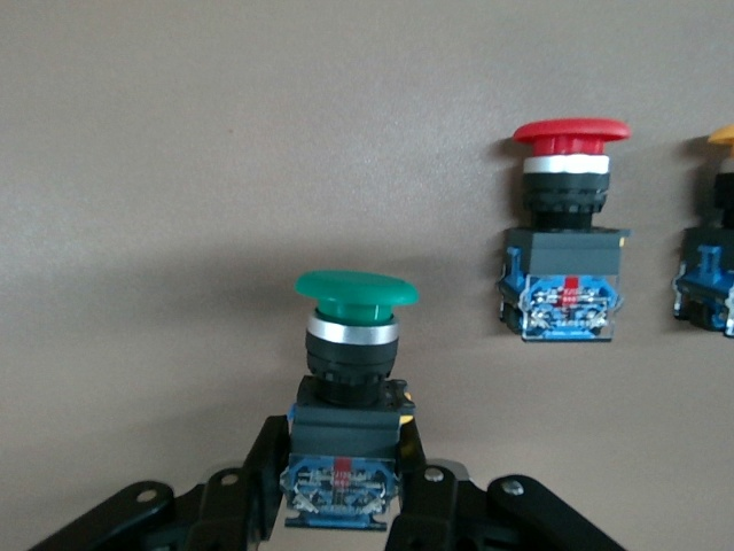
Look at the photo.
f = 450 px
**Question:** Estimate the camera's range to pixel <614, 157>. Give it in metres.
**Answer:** Roughly 0.176 m

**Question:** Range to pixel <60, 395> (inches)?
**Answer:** Roughly 7.2 in

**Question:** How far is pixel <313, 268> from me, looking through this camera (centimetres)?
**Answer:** Roughly 17.8 cm

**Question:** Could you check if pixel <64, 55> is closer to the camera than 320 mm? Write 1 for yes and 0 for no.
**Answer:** 1

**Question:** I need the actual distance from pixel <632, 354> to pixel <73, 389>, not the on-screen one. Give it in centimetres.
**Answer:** Roughly 23.4 cm

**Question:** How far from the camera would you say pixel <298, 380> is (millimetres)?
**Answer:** Roughly 184 mm

